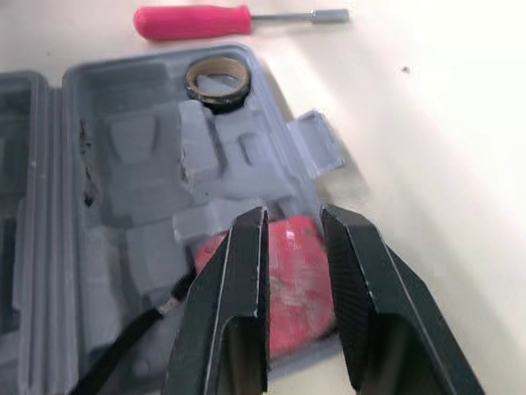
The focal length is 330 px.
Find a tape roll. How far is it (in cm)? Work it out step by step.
Position in the image: (225, 102)
Endpoints: (186, 85), (250, 85)
Size in pixels = 250 − 186 = 64 px
Real size ≈ 4.0 cm
Depth = focal length × real size ÷ size in pixels = 330 × 4.0 ÷ 64 = 20.6 cm
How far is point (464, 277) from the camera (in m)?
0.166
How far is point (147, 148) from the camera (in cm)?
18.4
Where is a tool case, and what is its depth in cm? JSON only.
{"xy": [123, 174], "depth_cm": 17.2}
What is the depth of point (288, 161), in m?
0.183
